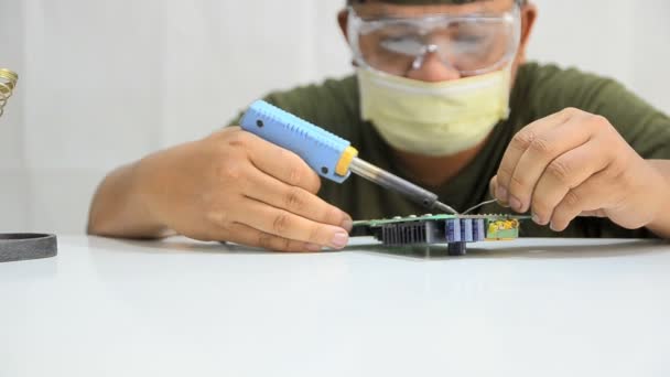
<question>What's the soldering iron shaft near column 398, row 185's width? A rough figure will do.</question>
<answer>1cm</answer>
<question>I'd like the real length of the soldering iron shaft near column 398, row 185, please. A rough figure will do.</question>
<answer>9cm</answer>
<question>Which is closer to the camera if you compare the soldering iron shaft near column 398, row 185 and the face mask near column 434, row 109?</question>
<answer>the soldering iron shaft</answer>
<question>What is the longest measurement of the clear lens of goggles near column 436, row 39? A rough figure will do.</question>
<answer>15cm</answer>
